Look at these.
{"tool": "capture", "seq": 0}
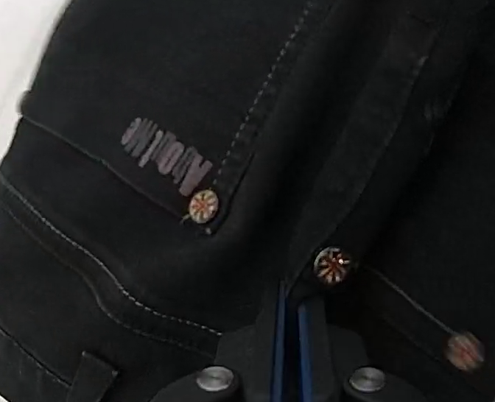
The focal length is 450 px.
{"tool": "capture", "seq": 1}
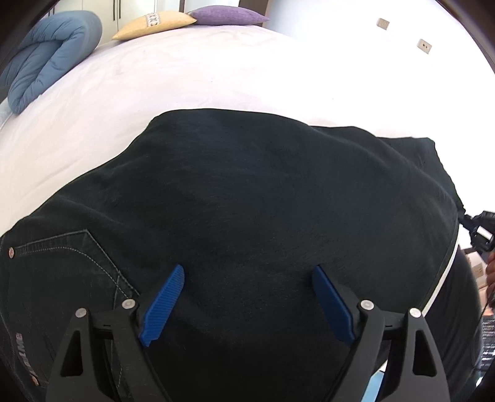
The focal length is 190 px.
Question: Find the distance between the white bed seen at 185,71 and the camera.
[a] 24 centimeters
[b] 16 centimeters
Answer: a

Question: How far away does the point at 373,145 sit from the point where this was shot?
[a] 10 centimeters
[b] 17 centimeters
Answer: b

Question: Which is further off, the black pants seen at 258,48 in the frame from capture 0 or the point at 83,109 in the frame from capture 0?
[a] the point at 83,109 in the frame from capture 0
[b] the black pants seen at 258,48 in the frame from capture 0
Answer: a

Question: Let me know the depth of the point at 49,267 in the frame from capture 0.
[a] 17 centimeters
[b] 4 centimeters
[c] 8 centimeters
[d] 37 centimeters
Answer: a

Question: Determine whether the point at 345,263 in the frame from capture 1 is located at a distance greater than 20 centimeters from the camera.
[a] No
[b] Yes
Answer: a

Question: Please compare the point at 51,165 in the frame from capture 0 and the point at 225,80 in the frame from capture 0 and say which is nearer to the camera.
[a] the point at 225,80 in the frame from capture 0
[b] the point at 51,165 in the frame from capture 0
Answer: a

